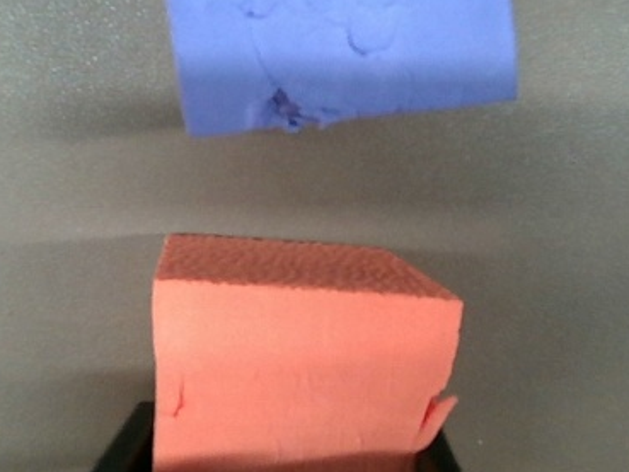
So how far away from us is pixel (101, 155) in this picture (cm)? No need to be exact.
Depth: 17 cm.
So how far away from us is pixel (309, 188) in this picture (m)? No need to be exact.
The depth is 0.18 m.
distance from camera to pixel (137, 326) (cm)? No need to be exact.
Maybe 18 cm.
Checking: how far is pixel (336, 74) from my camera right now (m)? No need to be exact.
Around 0.12 m.
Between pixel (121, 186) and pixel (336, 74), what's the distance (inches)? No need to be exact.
3 in or so.
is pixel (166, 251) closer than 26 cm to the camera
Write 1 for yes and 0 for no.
1
